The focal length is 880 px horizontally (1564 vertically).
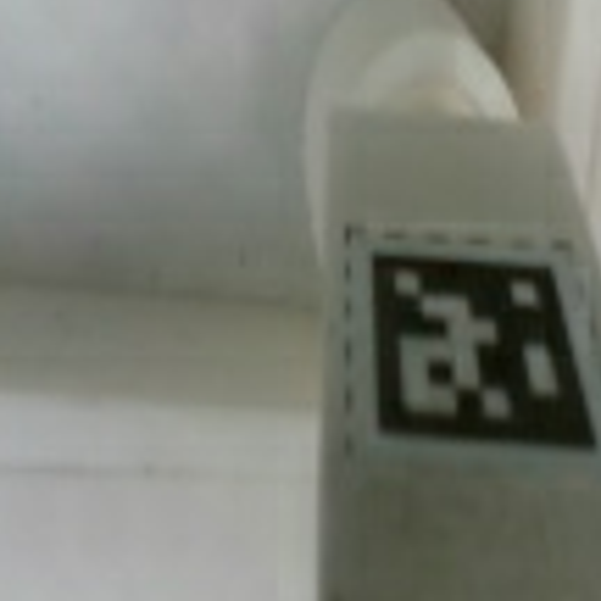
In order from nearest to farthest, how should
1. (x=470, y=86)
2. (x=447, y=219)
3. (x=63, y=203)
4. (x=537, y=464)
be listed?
(x=537, y=464), (x=447, y=219), (x=470, y=86), (x=63, y=203)

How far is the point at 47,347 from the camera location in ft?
0.462

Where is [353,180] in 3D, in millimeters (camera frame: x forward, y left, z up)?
(108, -6, 8)

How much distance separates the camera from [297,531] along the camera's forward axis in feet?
0.462

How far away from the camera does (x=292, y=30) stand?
15.1 cm

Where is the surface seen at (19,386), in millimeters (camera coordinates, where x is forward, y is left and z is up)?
(133, 41, -7)

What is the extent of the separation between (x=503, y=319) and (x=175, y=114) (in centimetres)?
7.4

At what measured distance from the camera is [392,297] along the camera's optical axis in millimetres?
94

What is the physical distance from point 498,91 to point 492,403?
0.053 metres

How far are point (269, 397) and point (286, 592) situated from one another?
0.061 ft

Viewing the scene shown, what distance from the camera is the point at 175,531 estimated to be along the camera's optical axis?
138 mm

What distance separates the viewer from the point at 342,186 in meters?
0.106

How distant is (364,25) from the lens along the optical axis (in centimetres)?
13.9

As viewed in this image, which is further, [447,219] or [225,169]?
[225,169]

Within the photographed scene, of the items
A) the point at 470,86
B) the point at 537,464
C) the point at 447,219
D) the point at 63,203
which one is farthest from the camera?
the point at 63,203

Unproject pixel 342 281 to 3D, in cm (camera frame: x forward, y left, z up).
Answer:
(9.6, -0.5, 0.1)

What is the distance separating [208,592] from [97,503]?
0.019m

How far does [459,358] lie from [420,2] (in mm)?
58

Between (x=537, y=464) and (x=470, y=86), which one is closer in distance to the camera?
(x=537, y=464)

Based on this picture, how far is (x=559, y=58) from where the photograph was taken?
0.133 meters

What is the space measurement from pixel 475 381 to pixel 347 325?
1.4 centimetres

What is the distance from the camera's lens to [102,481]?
135mm
